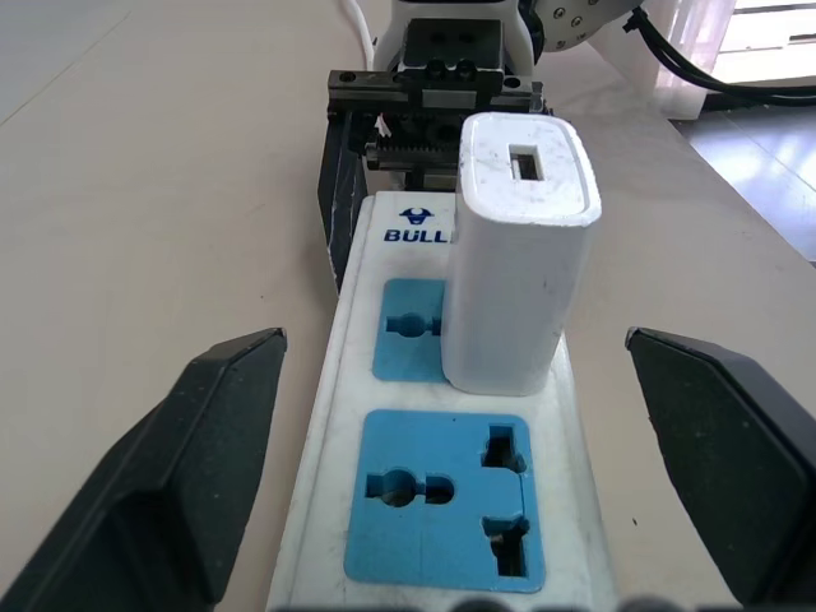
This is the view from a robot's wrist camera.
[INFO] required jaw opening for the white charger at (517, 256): 2 cm
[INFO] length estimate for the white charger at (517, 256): 6 cm
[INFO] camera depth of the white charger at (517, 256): 9 cm
